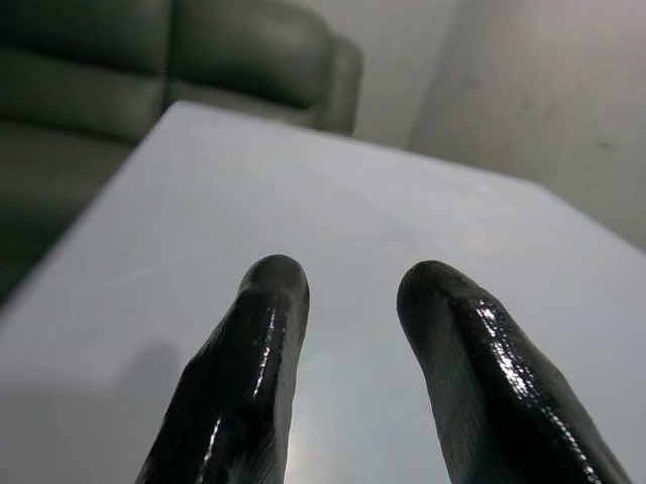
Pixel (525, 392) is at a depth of 60 millimetres.
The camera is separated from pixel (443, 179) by 741 millimetres.
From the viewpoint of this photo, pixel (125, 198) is 338 millimetres away.
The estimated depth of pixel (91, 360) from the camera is 188 millimetres.
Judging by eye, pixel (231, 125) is 680 millimetres from the camera.
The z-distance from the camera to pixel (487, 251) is 469 millimetres.
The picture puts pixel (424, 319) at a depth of 89 millimetres.
